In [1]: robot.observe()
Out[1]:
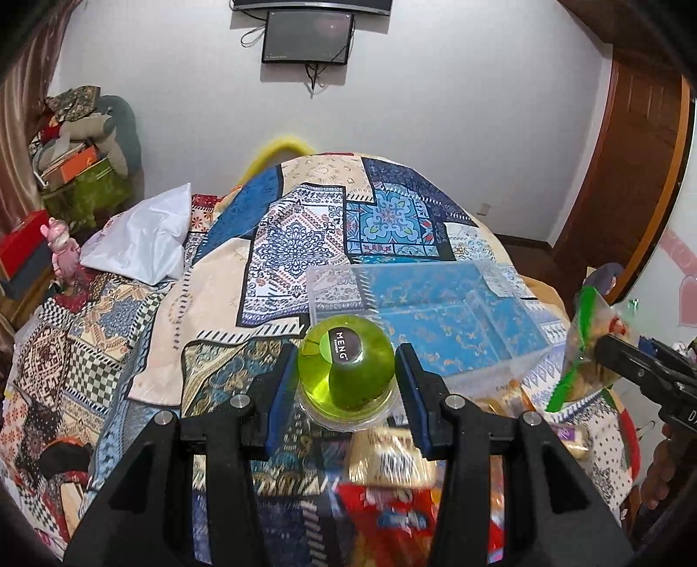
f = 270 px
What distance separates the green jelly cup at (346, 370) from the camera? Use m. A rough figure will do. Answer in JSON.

{"result_m": 0.10}

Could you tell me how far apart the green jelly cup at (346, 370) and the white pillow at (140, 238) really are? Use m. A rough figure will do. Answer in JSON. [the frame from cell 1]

{"result_m": 0.83}

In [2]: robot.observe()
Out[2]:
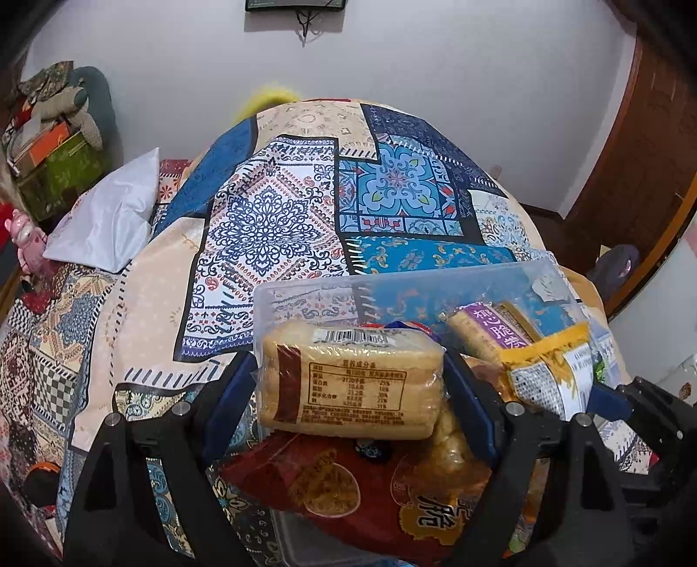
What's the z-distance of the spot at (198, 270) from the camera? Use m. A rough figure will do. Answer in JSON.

{"result_m": 0.26}

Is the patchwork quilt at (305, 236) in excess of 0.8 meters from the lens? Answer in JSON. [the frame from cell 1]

{"result": false}

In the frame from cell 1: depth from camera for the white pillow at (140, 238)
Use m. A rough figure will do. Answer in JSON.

{"result_m": 0.62}

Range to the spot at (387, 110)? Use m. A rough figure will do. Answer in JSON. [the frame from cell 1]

{"result_m": 1.15}

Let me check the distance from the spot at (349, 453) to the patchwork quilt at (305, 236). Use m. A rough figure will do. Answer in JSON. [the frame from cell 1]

{"result_m": 0.38}

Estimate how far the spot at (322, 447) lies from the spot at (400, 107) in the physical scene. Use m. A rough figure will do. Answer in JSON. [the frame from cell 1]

{"result_m": 1.43}

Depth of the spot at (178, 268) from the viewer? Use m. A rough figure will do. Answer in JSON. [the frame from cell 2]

{"result_m": 0.25}

